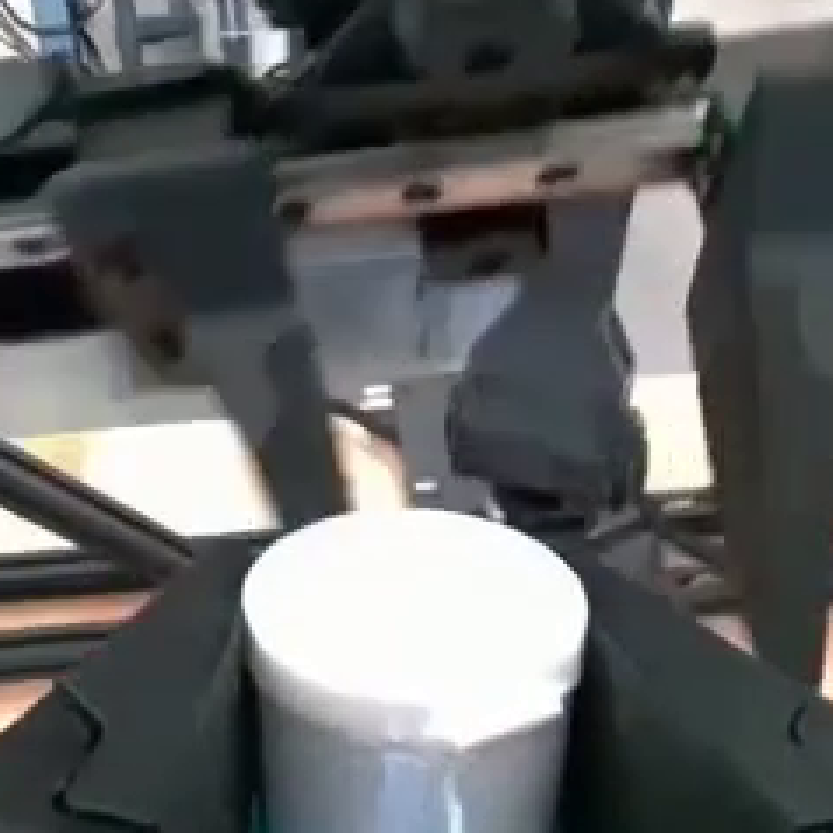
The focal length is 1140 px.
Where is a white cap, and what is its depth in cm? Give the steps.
Position in the image: (411, 603)
Edge pixels: (244, 608), (582, 642)
Size in the image = sqrt((582 - 244)^2 + (642 - 608)^2) = 340 px
Actual size: about 2.6 cm
Depth = focal length * actual size / size in the image = 1140 * 2.6 / 340 = 8.7 cm
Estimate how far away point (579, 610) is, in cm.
8.9
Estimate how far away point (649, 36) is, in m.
0.157
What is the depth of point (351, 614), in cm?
8.7
